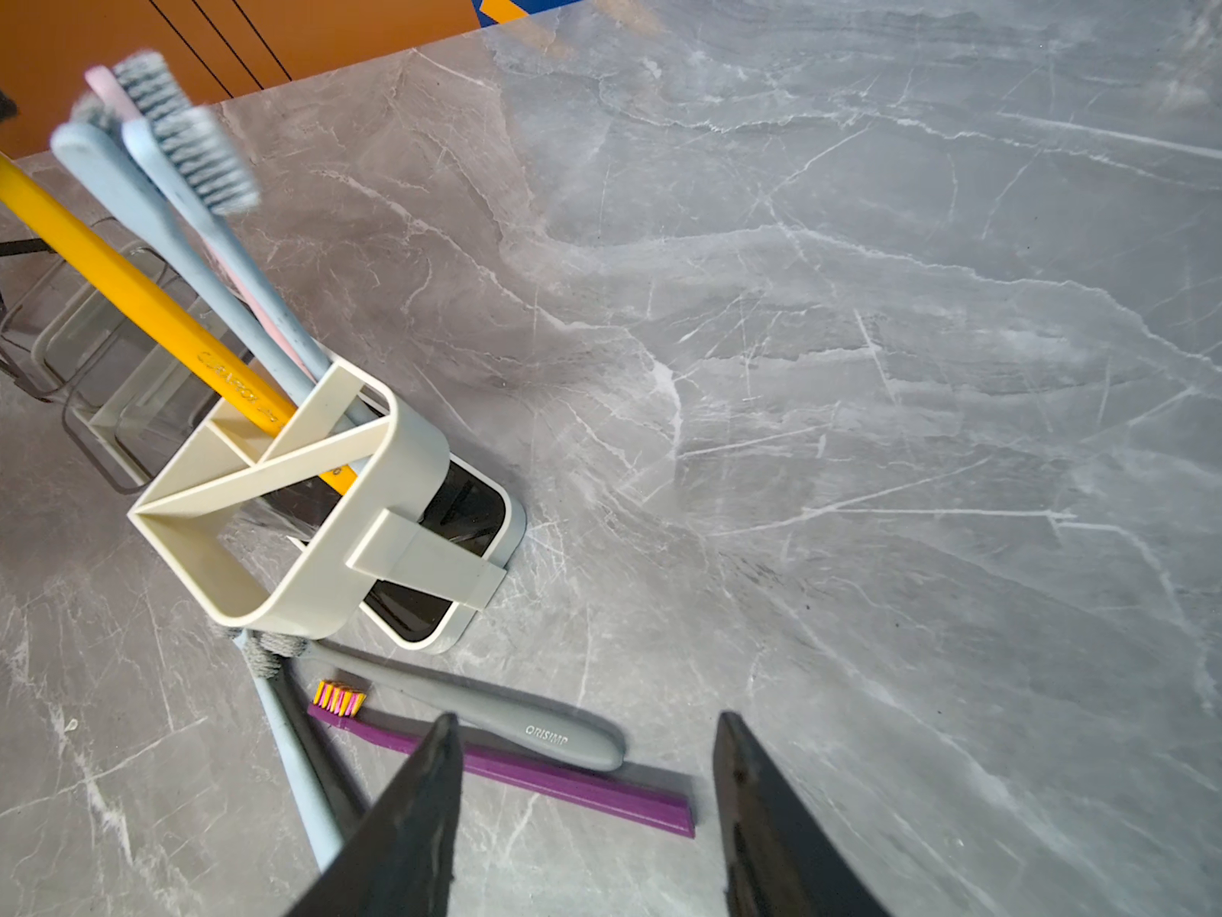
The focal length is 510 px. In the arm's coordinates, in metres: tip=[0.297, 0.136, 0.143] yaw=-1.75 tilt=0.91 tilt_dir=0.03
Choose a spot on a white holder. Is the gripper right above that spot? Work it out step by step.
White holder: at (371, 542)
Where the gripper would land: (673, 717)
Error right in the picture ≈ -0.079 m
Error up in the picture ≈ 0.047 m
Picture right, in the arm's axes = (cos(yaw), sin(yaw)) = (cos(-1.75), sin(-1.75)) = (-0.178, -0.984)
Picture up, in the arm's axes = (-sin(yaw), cos(yaw)) = (0.984, -0.178)
Move = error right × picture right + error up × picture up = -0.079 × (-0.178, -0.984) + 0.047 × (0.984, -0.178) = (0.060, 0.069) m
Target = tip + move = (0.297, 0.136) + (0.060, 0.069) = (0.357, 0.205) m
Length of the move = √(0.060² + 0.069²) = 0.091 m
Lined up (within 0.02 m)? 0.091 ≥ 0.02, so no
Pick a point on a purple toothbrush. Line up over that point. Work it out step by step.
Purple toothbrush: at (651, 807)
Where the gripper would land: (673, 717)
Error right in the picture ≈ -0.009 m
Error up in the picture ≈ -0.029 m
Picture right, in the arm's axes = (cos(yaw), sin(yaw)) = (cos(-1.75), sin(-1.75)) = (-0.178, -0.984)
Picture up, in the arm's axes = (-sin(yaw), cos(yaw)) = (0.984, -0.178)
Move = error right × picture right + error up × picture up = -0.009 × (-0.178, -0.984) + (-0.029) × (0.984, -0.178) = (-0.027, 0.014) m
Target = tip + move = (0.297, 0.136) + (-0.027, 0.014) = (0.270, 0.150) m
Length of the move = √((-0.027)² + 0.014²) = 0.030 m
Lined up before moving (within 0.02 m)? 0.030 ≥ 0.02, so no
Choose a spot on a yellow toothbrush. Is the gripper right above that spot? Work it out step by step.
Yellow toothbrush: at (117, 278)
Where the gripper would land: (673, 717)
Error right in the picture ≈ -0.129 m
Error up in the picture ≈ 0.104 m
Picture right, in the arm's axes = (cos(yaw), sin(yaw)) = (cos(-1.75), sin(-1.75)) = (-0.178, -0.984)
Picture up, in the arm's axes = (-sin(yaw), cos(yaw)) = (0.984, -0.178)
Move = error right × picture right + error up × picture up = -0.129 × (-0.178, -0.984) + 0.104 × (0.984, -0.178) = (0.125, 0.108) m
Target = tip + move = (0.297, 0.136) + (0.125, 0.108) = (0.422, 0.244) m
Length of the move = √(0.125² + 0.108²) = 0.165 m
Lined up (within 0.02 m)? 0.165 ≥ 0.02, so no
